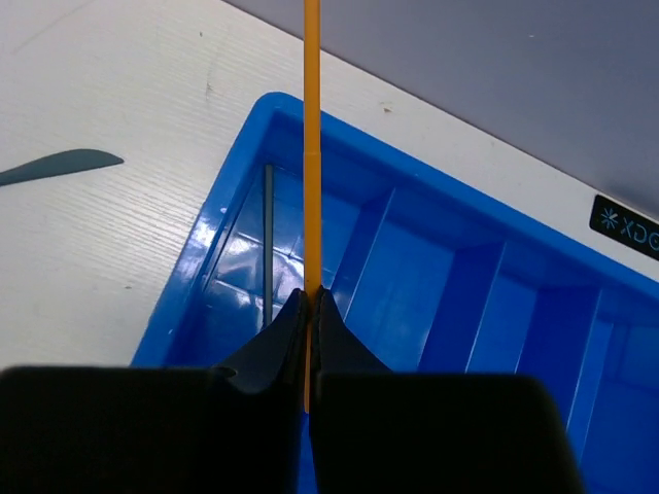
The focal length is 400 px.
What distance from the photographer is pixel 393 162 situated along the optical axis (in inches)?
8.72

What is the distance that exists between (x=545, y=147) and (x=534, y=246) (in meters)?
0.126

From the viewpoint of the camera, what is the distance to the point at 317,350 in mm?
89

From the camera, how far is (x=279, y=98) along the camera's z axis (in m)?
0.206

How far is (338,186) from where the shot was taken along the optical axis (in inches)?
10.92

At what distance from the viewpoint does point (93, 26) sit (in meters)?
0.266

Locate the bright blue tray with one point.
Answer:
(443, 257)

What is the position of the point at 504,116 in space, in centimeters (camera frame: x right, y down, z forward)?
(13.6, -10.7, 31.3)

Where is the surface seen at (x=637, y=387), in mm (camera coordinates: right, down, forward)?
(239, 104, 309)

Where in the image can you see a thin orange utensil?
(312, 154)

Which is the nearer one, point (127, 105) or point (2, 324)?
point (2, 324)

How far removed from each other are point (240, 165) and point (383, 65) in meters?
0.168

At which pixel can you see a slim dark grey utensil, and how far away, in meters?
(269, 248), 0.278 meters

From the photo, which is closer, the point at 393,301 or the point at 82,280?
the point at 82,280

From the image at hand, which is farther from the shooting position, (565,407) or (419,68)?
(419,68)

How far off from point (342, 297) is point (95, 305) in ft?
0.509

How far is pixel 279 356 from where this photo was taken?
8.5cm

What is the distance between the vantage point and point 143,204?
264mm

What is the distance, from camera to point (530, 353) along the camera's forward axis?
31.0 centimetres

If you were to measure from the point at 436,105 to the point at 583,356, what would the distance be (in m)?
0.215
